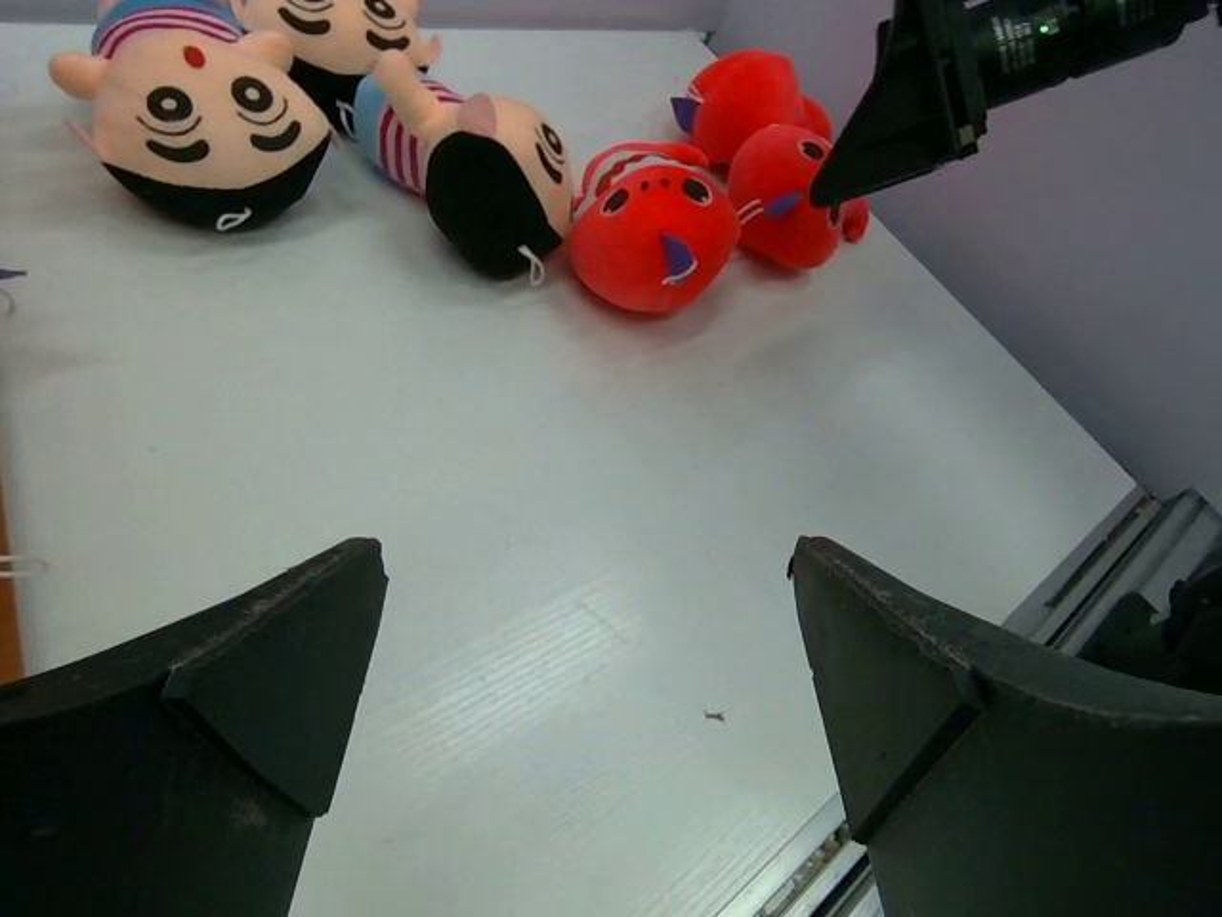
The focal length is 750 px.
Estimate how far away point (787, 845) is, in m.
0.381
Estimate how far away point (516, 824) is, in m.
0.340
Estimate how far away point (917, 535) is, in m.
0.543
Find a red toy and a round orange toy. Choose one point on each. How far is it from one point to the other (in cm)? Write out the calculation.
Red toy: at (745, 94), depth ≈ 66.0 cm
Round orange toy: at (795, 234), depth ≈ 61.0 cm
Offset in the image plane ≈ 14.4 cm
Depth offset = 66.0 − 61.0 = 5.0 cm
Total distance = √(offset in the image plane² + depth offset²) = √(14.4² + 5.0²) = 15.2 cm
